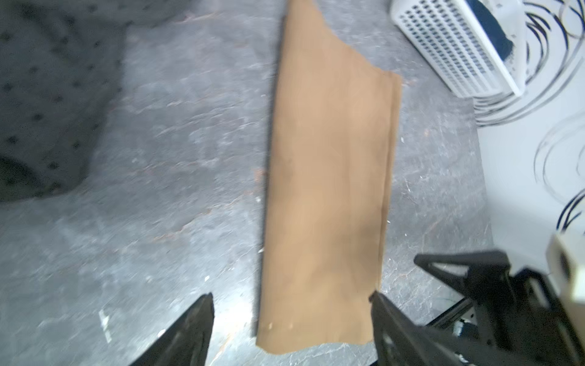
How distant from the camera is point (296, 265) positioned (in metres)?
0.250

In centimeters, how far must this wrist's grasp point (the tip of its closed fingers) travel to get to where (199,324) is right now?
3.9

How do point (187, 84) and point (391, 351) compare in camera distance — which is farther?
point (187, 84)

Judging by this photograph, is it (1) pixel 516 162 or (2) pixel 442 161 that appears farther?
(1) pixel 516 162

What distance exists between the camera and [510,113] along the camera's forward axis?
500 mm

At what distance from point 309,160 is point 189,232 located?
158mm

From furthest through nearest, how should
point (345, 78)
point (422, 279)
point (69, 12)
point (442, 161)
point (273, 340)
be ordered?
point (442, 161)
point (422, 279)
point (345, 78)
point (273, 340)
point (69, 12)

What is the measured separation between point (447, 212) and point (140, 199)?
530mm

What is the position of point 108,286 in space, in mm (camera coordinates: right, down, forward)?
(-152, 80, 170)

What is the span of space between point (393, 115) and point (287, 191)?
24.6 cm

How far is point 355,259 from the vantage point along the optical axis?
29.8 cm

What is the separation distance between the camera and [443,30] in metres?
0.366

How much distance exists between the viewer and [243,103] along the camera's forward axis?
24.0cm

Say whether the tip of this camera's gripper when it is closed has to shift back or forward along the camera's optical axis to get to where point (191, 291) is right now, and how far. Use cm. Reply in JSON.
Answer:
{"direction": "forward", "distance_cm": 10.3}

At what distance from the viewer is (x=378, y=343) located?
0.086 metres

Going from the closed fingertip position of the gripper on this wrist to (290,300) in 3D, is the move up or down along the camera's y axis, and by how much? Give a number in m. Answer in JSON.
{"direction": "down", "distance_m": 0.077}

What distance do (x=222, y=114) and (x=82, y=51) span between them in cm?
11.5

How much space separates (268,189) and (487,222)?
0.602 m

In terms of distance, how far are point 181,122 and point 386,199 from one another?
0.315 metres

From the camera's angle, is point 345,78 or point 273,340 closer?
point 273,340

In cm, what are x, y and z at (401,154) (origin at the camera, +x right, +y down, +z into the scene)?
(20.2, -4.9, 37.3)

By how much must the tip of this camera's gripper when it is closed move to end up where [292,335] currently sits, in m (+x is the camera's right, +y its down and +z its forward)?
(0.003, 0.110, 0.136)

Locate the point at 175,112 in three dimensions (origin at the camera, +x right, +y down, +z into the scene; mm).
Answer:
(-115, -67, 205)

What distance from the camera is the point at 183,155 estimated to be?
0.205m

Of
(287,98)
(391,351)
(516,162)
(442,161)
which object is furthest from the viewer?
(516,162)

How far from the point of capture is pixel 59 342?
15.5 centimetres

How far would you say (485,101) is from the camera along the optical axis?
53.6 cm
